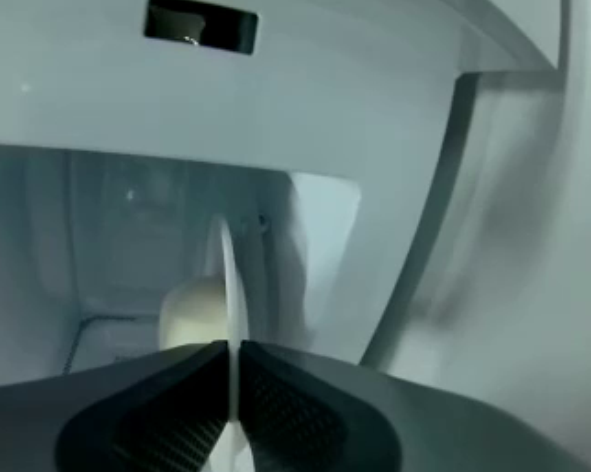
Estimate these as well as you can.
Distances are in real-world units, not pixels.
Tell me how far it is between the point at (316,342) and the point at (384,153). Reply in plain English.
Answer: 7.3cm
What distance is there between the point at (145,241) and the point at (408,351)? Reply in plain English.
Answer: Best guess: 31.6cm.
Please determine whether the point at (408,351) is closer to the camera than the point at (377,232).
Answer: no
